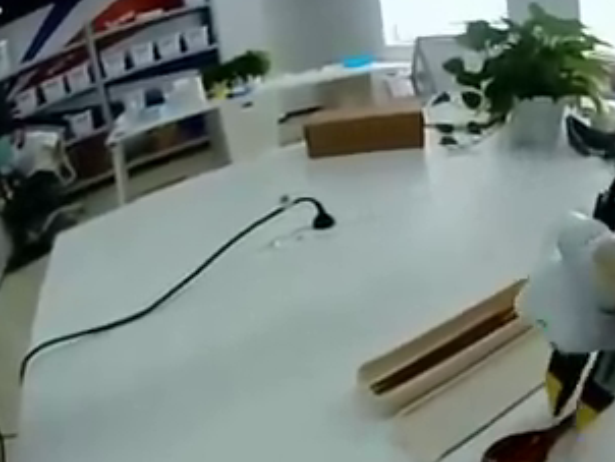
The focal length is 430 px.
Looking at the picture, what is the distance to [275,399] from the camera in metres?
0.399

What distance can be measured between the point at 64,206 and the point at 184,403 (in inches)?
183.01

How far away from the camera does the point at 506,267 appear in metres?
0.517

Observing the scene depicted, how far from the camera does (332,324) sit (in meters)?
0.488

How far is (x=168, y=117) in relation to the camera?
3135 millimetres

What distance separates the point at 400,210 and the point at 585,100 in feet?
2.116

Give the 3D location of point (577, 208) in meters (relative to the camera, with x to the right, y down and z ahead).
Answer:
(0.454, -0.053, 0.633)

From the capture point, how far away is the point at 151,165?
5.164 meters

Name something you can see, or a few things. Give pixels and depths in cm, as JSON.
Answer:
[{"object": "plant", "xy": [536, 62], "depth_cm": 86.1}, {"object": "case", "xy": [459, 367], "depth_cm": 36.8}, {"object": "spoon", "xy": [526, 454], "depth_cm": 26.3}]

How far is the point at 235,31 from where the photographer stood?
518.6cm

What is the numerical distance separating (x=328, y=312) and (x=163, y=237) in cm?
48.0

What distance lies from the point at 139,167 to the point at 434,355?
535.7 cm

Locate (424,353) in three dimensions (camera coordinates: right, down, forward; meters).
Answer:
(0.113, 0.118, 0.396)

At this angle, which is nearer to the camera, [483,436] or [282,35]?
[483,436]

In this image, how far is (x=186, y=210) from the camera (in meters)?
0.964

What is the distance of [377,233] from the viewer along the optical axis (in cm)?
67.2

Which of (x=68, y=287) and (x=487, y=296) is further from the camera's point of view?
(x=68, y=287)

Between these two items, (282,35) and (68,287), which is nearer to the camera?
(68,287)
